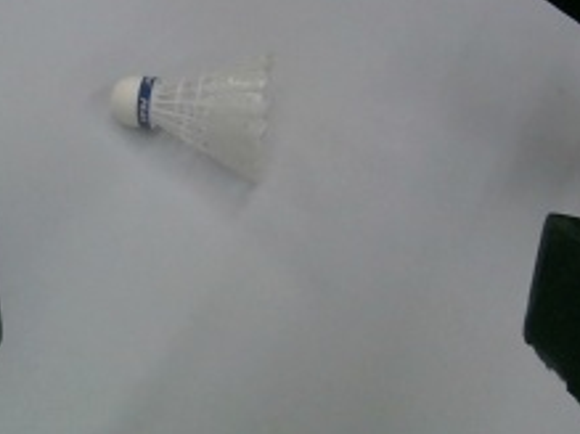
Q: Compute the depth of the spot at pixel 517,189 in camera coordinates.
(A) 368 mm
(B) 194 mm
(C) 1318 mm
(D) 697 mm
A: (A) 368 mm
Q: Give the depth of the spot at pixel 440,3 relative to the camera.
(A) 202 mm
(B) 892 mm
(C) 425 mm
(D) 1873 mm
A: (C) 425 mm
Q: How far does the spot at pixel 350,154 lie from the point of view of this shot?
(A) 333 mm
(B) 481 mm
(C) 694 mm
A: (A) 333 mm
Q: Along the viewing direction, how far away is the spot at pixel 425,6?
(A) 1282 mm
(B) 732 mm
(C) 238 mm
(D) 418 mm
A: (D) 418 mm
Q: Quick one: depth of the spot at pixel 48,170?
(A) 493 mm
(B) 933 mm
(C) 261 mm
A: (C) 261 mm
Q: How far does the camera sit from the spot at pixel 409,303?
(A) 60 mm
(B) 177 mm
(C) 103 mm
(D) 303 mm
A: (D) 303 mm
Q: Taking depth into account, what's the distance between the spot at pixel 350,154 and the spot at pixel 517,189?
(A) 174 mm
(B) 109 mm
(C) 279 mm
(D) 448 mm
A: (B) 109 mm
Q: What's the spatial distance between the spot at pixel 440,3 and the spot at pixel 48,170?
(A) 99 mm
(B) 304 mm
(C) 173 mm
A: (B) 304 mm
